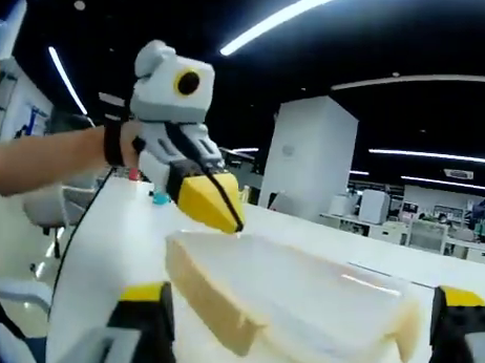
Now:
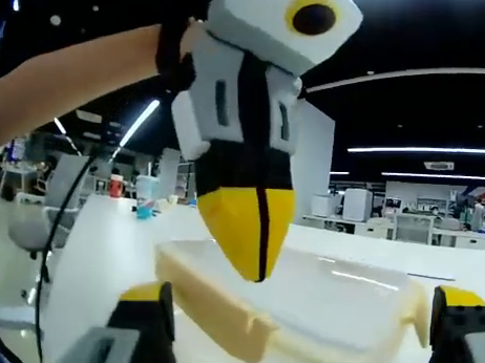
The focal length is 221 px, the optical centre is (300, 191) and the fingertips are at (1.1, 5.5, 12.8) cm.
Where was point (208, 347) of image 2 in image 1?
[206, 336]
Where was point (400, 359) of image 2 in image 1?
out of view
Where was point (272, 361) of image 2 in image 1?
[262, 356]
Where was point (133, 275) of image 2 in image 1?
[144, 262]
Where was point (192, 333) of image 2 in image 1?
[193, 321]
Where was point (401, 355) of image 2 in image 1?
out of view
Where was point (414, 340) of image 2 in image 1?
[395, 353]
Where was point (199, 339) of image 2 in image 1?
[199, 328]
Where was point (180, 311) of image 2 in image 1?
[185, 300]
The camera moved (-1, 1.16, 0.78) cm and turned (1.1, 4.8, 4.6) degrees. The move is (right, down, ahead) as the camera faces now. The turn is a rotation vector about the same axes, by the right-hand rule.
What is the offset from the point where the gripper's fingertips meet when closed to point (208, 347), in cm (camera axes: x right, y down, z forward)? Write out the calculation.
Same point in image 1: (206, 336)
Lens distortion: too large to triangulate
Depth by eye ≈ 13.6 cm
Right of the camera ≈ -7.6 cm
Down from the camera ≈ 12.8 cm
Offset = (right, down, depth) - fingertips = (-7.6, 12.8, 13.6) - (1.1, 5.5, 12.8) = (-8.7, 7.3, 0.8) cm
If I closed now, would that point be between the fingertips? no
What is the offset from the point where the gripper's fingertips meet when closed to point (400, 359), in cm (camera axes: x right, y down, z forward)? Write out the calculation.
Same point in image 1: out of view, so can't triangulate
Depth by eye ≈ 13.8 cm
Right of the camera ≈ 8.8 cm
Down from the camera ≈ 14.8 cm
Offset = (right, down, depth) - fingertips = (8.8, 14.8, 13.8) - (1.1, 5.5, 12.8) = (7.7, 9.3, 1.0) cm
If I closed now, would that point be between the fingertips? no
